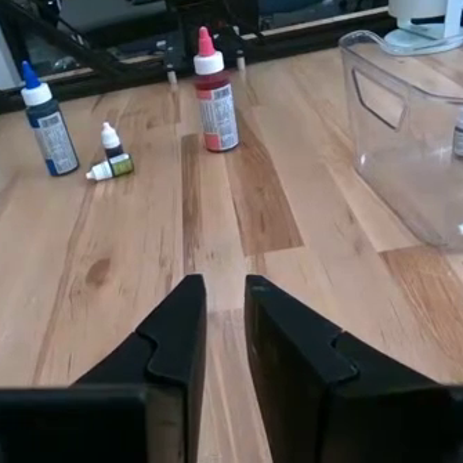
Mirror the photo across its vertical centre line. From the blue-capped bottle at (44,115), which way is the small bottle at (213,82) now, left or right?
A: right
B: left

B

Which thirds line could the blue-capped bottle at (44,115) reach without crossing the centre of the frame: left or right?
A: left
B: right

A

